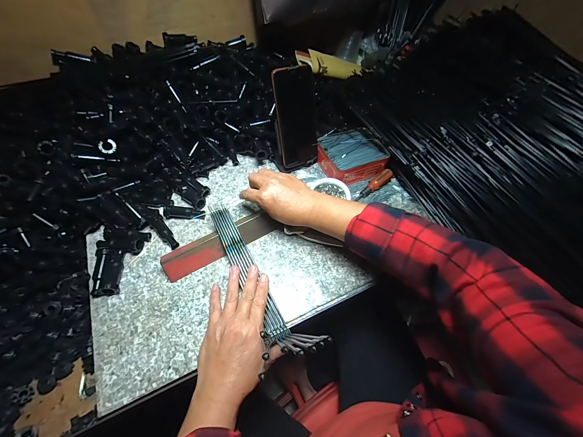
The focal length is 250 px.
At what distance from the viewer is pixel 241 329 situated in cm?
31.3

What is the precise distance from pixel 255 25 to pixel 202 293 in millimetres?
597

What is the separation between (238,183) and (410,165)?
1.065ft

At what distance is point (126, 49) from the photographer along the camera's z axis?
51.0cm

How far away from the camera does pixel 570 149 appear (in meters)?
0.395

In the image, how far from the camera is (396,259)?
31.3 cm

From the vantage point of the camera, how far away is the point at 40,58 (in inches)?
18.74

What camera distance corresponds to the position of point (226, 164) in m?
0.525

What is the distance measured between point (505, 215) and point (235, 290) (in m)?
0.437

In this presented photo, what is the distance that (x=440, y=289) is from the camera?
288 millimetres

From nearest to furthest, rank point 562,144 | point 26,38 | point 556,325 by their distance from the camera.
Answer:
point 556,325, point 562,144, point 26,38

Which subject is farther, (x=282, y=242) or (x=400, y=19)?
(x=400, y=19)

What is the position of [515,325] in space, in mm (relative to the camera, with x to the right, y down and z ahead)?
(195, 93, 220)

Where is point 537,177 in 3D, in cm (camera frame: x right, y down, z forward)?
(39.6, -6.6, 40.7)

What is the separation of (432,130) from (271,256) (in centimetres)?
37.6

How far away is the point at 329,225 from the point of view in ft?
1.174

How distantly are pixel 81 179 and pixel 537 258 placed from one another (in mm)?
730

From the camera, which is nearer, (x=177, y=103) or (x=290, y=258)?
(x=290, y=258)

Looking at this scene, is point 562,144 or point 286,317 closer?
point 286,317

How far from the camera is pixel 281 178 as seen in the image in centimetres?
38.7

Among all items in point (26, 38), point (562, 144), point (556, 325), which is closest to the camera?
point (556, 325)

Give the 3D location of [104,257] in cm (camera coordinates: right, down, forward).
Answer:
(-28.1, 5.9, 38.0)

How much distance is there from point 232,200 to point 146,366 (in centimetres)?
27.9
